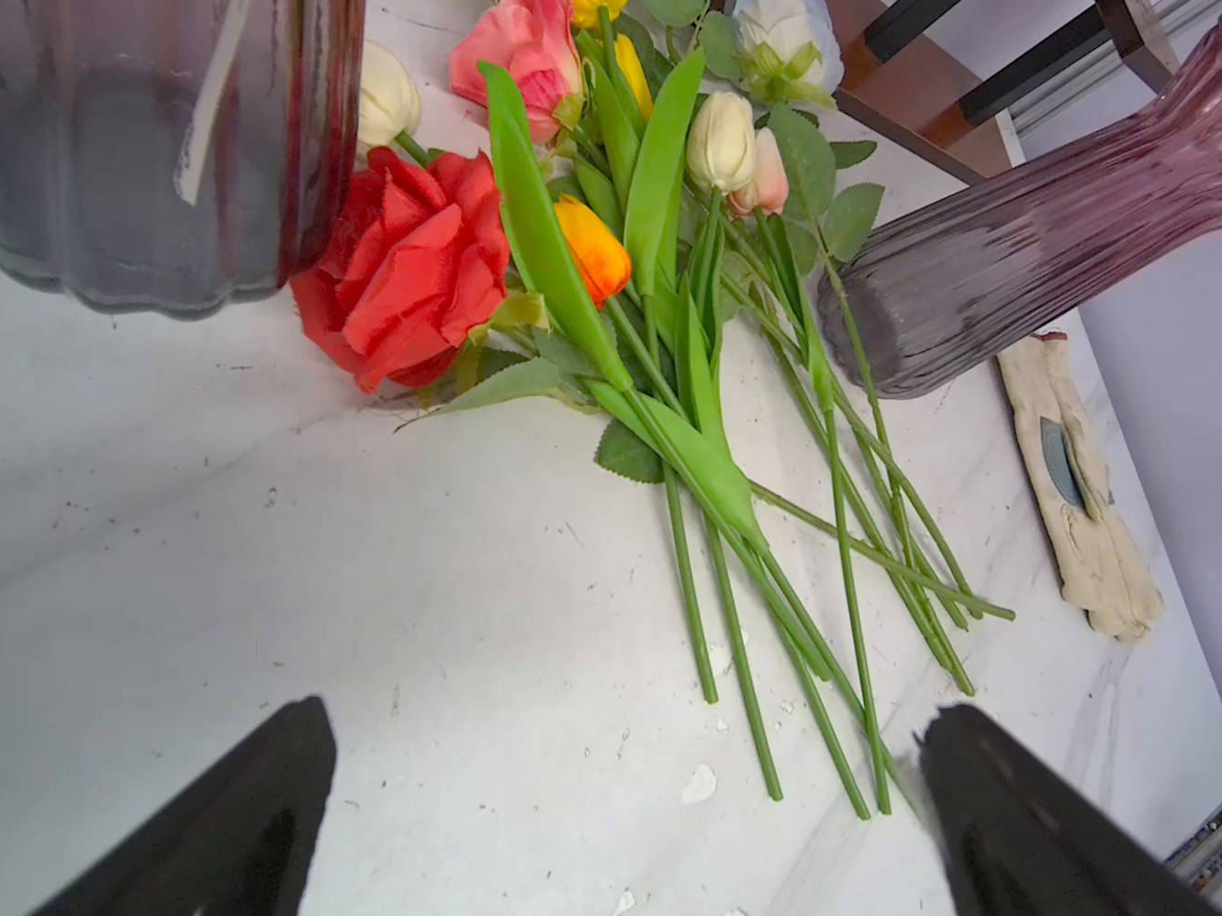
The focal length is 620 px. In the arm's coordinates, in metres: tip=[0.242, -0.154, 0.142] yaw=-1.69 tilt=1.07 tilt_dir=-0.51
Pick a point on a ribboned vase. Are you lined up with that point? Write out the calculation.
Ribboned vase: pixel (93, 66)
Going straight down, the gripper lands at: (397, 736)
Error right in the image ~ -0.102 m
Error up in the image ~ 0.104 m
Image right, in the arm's axes = (cos(yaw), sin(yaw)) = (cos(-1.69), sin(-1.69)) = (-0.119, -0.993)
Image up, in the arm's axes = (-sin(yaw), cos(yaw)) = (0.993, -0.119)
Move = error right * image right + error up * image up = -0.102 * (-0.119, -0.993) + 0.104 * (0.993, -0.119) = (0.115, 0.089) m
Goal = tip + move = (0.242, -0.154) + (0.115, 0.089) = (0.357, -0.065) m
Distance to move = sqrt(0.115**2 + 0.089**2) = 0.145 m
Lined up (within 0.02 m)? 0.145 >= 0.02, so no
